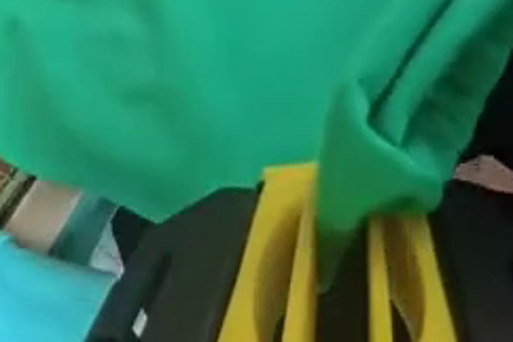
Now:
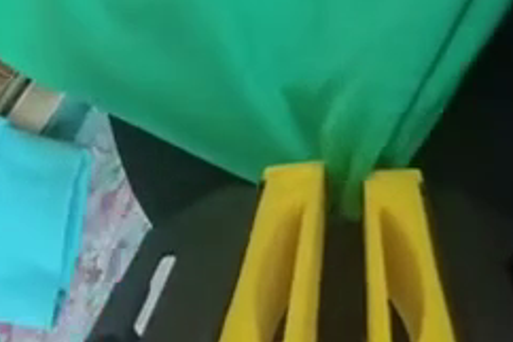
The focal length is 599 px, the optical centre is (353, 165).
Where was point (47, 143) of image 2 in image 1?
[57, 266]
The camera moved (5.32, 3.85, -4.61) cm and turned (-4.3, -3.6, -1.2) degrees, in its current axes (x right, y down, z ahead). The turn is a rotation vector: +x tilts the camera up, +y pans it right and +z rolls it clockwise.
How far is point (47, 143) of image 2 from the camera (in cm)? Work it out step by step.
Match in image 1: (57, 266)
Lens distortion: too large to triangulate
Estimated depth ~ 32.4 cm
